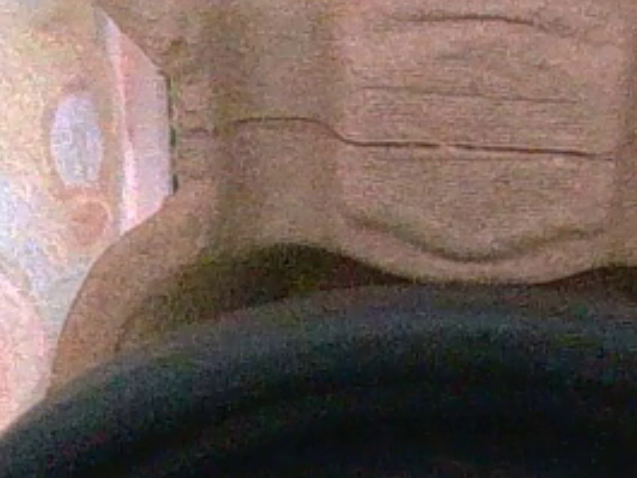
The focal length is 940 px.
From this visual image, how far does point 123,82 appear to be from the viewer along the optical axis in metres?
0.15

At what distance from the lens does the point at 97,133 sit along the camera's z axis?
0.16 m

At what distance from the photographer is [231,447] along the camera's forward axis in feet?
0.22

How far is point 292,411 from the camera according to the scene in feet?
0.22

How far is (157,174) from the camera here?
158 mm

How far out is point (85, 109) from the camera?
157 mm

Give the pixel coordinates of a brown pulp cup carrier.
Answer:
[481,85]

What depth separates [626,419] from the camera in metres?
0.06

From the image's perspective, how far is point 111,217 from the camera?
6.32 inches
